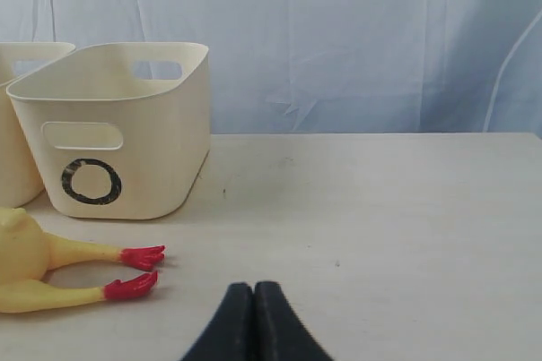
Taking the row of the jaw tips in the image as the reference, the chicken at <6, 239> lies above it.
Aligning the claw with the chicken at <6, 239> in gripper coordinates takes 20cm to the left and 9cm down.
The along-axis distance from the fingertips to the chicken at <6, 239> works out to 23cm.
